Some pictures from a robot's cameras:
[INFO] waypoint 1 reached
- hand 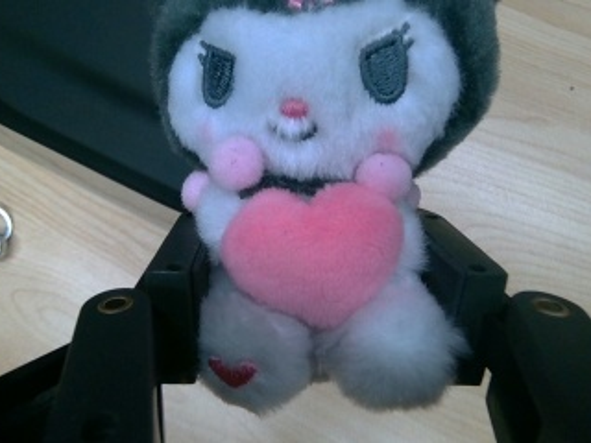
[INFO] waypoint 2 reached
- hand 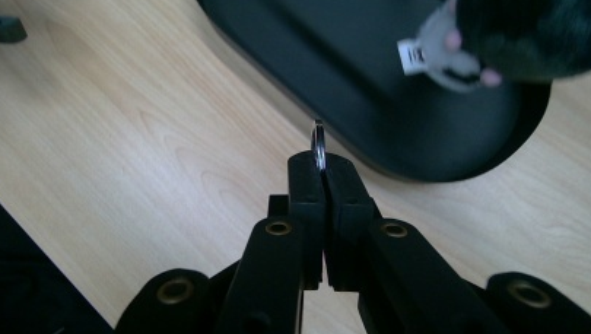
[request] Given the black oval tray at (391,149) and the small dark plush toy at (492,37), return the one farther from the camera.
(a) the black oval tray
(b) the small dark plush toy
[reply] (a)
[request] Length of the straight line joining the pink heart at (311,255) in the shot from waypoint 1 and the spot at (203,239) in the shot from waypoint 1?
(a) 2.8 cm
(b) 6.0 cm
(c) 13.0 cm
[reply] (a)
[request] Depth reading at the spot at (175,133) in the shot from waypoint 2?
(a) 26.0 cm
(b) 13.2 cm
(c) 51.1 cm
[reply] (a)
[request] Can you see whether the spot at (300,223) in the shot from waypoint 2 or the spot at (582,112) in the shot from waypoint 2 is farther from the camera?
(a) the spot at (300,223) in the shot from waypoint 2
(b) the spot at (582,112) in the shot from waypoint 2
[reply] (b)
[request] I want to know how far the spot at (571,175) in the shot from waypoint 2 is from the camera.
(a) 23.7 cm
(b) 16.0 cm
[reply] (a)
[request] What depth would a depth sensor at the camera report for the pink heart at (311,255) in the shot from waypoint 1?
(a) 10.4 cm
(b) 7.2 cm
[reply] (b)
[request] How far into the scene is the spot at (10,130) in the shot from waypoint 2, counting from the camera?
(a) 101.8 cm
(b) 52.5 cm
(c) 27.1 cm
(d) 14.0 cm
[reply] (c)
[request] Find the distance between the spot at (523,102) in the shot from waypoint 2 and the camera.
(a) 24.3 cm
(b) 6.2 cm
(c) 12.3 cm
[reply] (a)
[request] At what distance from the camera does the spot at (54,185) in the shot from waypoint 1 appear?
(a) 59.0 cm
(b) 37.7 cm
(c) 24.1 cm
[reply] (c)
